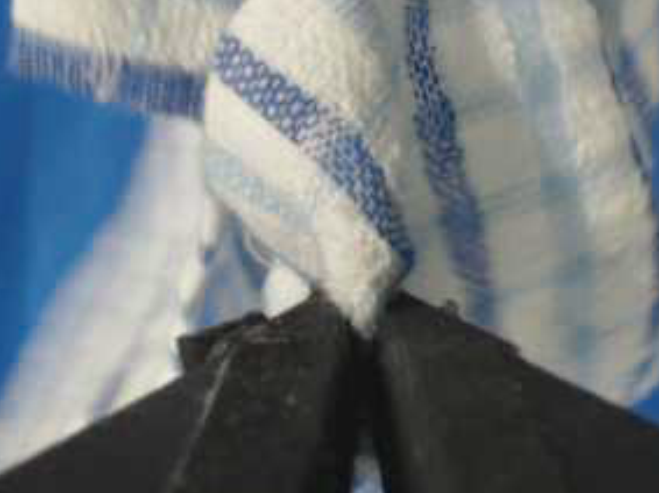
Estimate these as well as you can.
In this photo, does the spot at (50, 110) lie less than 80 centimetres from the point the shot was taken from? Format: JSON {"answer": true}
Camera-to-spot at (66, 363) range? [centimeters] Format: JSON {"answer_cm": 35.5}
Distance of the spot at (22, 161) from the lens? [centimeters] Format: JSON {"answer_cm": 37.0}
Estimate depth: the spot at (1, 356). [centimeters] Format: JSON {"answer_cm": 35.9}
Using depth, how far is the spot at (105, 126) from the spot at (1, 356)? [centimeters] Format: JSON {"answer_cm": 6.1}
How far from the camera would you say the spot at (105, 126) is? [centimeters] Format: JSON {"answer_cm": 37.1}
